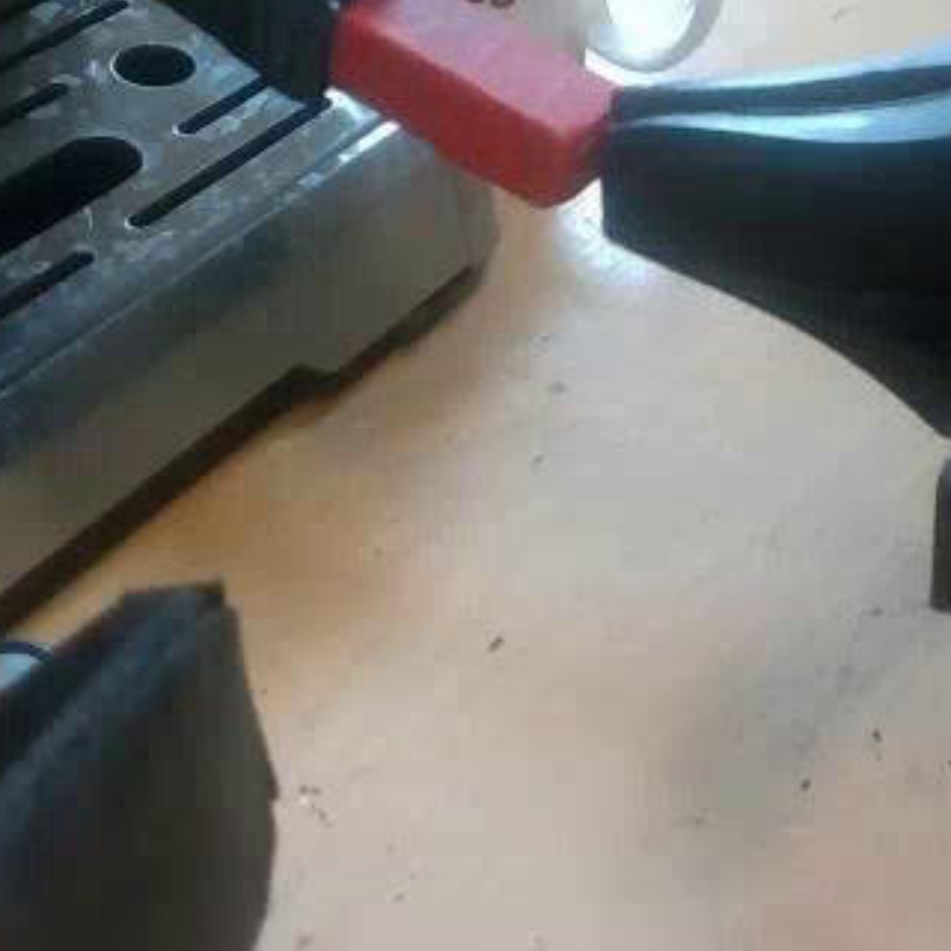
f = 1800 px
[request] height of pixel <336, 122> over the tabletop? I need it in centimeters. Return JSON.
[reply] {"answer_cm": 5.8}
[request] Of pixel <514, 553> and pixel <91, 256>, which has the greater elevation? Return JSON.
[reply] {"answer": "pixel <91, 256>"}
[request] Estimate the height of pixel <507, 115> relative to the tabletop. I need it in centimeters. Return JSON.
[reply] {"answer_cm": 14.8}
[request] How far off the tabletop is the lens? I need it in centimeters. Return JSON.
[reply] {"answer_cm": 31.1}
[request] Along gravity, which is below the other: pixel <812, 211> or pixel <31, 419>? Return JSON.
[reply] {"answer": "pixel <31, 419>"}
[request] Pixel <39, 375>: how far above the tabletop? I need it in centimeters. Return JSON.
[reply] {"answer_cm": 5.4}
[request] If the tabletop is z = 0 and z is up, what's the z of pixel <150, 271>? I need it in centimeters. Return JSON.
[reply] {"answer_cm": 5.6}
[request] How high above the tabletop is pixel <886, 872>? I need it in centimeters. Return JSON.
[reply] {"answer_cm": 0.0}
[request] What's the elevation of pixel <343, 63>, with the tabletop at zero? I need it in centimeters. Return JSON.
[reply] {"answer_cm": 14.0}
